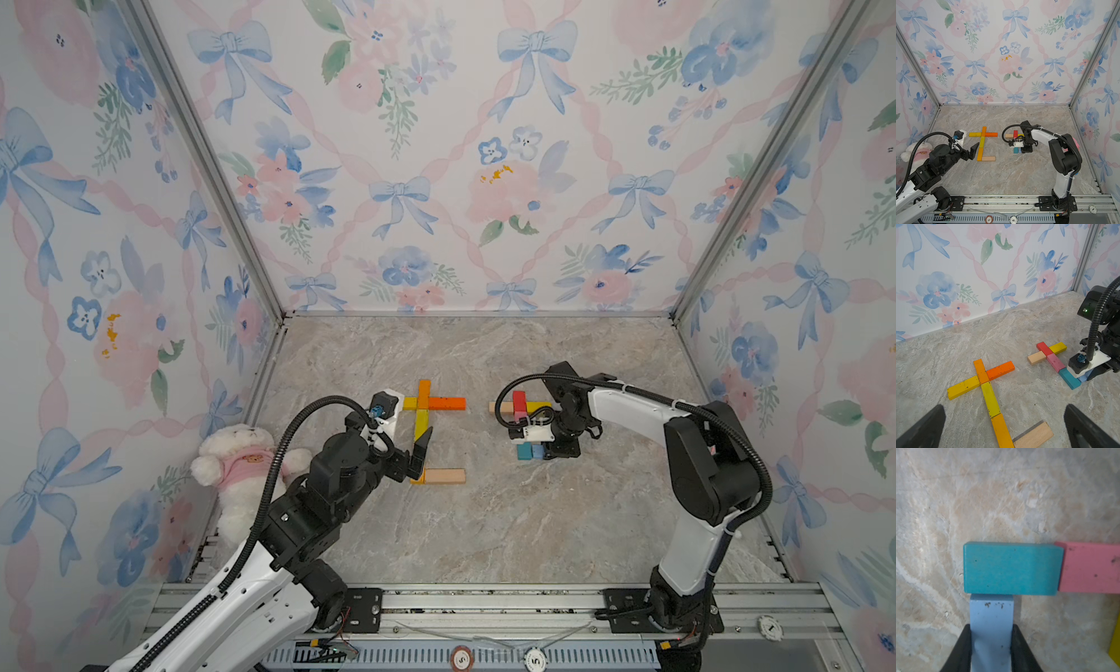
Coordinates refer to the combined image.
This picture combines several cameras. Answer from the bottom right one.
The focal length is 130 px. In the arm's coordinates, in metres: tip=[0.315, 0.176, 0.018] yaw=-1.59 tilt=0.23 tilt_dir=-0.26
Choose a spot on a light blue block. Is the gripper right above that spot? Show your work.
Light blue block: at (991, 616)
Going straight down, the gripper lands at: (993, 631)
Gap right in the picture ~ -0.001 m
Gap up in the picture ~ 0.019 m
Picture right, in the arm's axes = (cos(yaw), sin(yaw)) = (cos(-1.59), sin(-1.59)) = (-0.019, -1.000)
Picture up, in the arm's axes = (-sin(yaw), cos(yaw)) = (1.000, -0.019)
Move = gap right * picture right + gap up * picture up = -0.001 * (-0.019, -1.000) + 0.019 * (1.000, -0.019) = (0.019, 0.001) m
New position = tip + move = (0.315, 0.176) + (0.019, 0.001) = (0.334, 0.177) m
Length of the move = sqrt(0.019**2 + 0.001**2) = 0.019 m
Lined up (within 0.02 m)? 0.019 < 0.02, so yes
